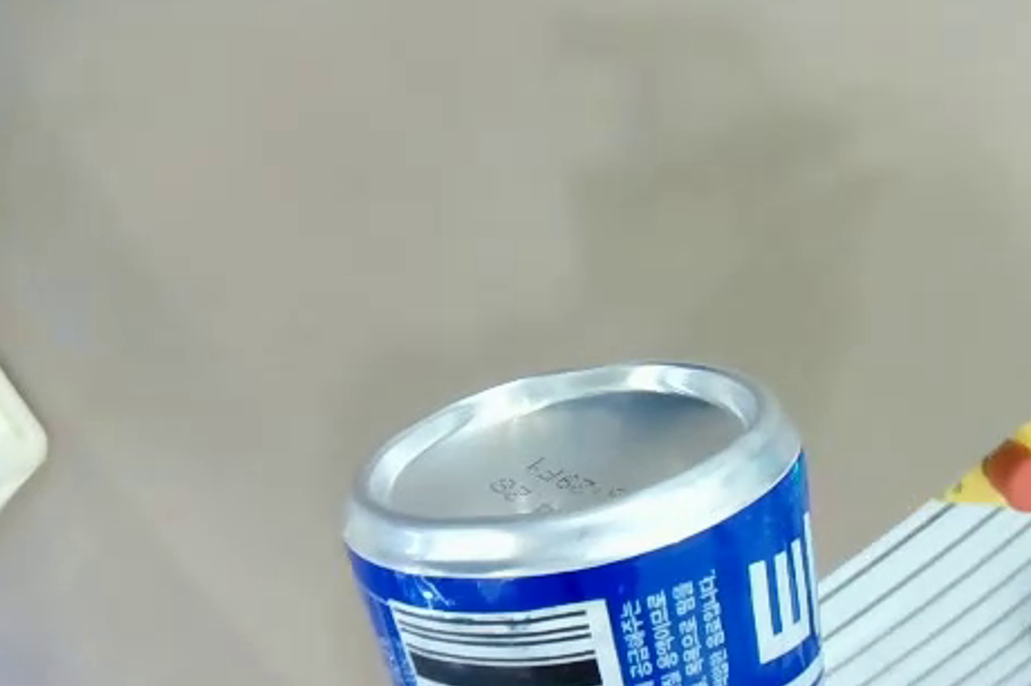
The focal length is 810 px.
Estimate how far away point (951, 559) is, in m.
0.597
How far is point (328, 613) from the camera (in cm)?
41.0
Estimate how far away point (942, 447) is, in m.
0.412
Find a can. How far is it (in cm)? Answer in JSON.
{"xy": [597, 628], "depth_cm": 7.6}
